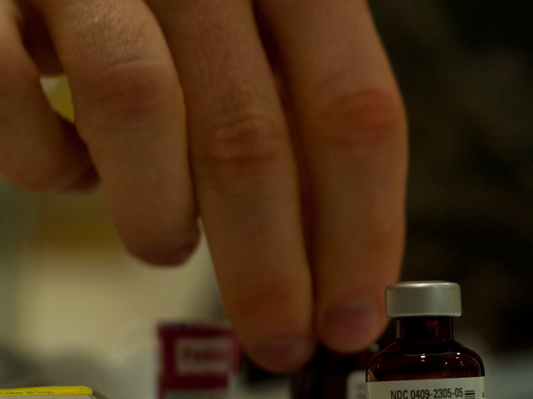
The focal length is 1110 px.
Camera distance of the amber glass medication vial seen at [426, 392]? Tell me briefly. 19.3 cm from the camera.
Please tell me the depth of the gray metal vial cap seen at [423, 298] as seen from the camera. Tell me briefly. I'd estimate 20.5 cm.
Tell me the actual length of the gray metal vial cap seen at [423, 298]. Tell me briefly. Roughly 1.4 cm at its longest.
